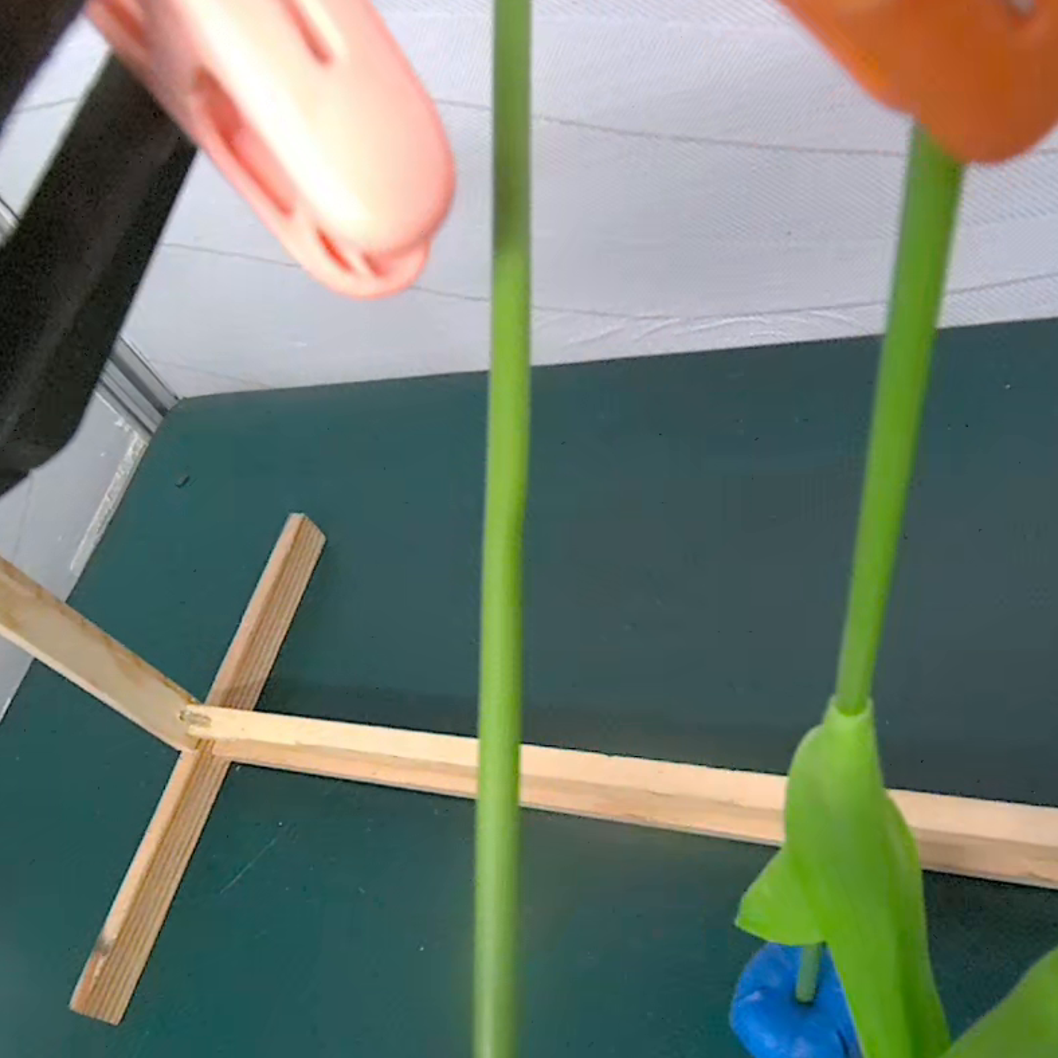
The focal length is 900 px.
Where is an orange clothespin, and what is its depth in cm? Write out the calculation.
Pixel: (247, 30)
Edge pixels: (204, 148), (370, 4)
Size in pixels = sqrt((370 - 204)**2 + (148 - 4)**2) = 220 px
Physical size ~ 1.9 cm
Depth = focal length * physical size / size in pixels = 900 * 1.9 / 220 = 7.8 cm
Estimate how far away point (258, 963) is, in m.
0.425
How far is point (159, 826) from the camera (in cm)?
46.1
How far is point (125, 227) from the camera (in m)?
0.101
